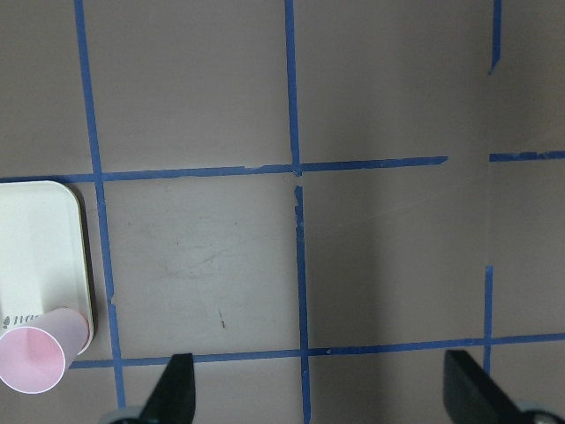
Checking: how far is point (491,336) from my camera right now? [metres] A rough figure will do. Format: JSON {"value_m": 0.54}
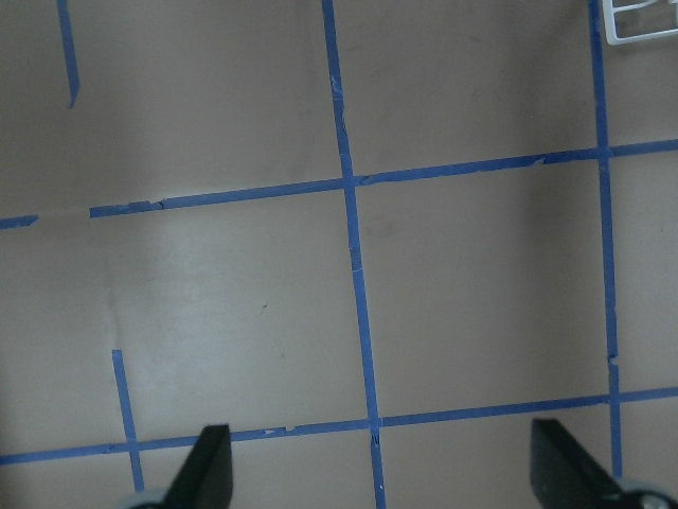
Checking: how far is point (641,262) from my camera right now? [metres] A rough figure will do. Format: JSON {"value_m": 0.47}
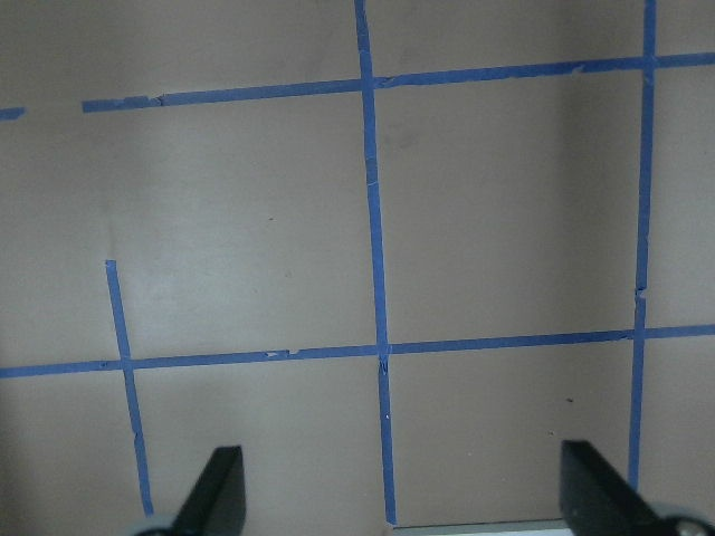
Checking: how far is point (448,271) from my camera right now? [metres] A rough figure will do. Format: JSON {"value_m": 0.48}
